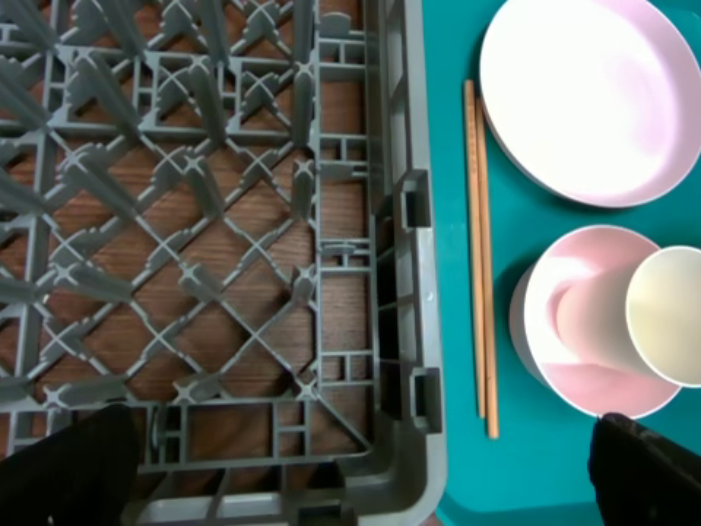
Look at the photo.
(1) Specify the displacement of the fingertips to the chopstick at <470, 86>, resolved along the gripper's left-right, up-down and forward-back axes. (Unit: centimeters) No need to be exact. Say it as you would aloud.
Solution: Right by eight centimetres, up by four centimetres, forward by thirty centimetres
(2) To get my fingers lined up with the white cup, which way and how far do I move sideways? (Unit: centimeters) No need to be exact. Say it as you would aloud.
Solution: Right by fifteen centimetres
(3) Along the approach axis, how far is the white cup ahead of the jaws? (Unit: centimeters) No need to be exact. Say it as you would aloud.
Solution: Fourteen centimetres
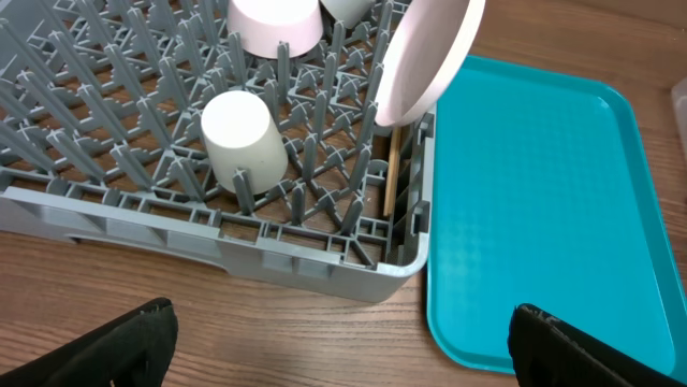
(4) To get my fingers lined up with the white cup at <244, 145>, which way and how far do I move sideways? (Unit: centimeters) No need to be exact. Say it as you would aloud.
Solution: Left by eight centimetres
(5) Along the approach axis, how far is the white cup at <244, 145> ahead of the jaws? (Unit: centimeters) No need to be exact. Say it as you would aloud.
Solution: Twenty centimetres
